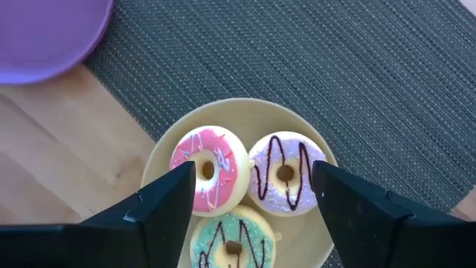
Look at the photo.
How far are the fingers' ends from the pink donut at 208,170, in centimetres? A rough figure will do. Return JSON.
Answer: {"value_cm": 13}
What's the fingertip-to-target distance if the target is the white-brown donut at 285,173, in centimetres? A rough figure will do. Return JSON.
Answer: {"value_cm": 13}
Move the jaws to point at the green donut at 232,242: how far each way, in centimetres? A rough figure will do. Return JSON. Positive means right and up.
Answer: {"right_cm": -2, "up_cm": -12}
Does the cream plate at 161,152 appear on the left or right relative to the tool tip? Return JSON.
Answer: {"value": "left"}
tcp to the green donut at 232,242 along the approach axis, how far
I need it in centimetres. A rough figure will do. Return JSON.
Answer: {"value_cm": 8}
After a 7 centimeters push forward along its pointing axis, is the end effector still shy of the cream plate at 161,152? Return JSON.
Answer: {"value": true}
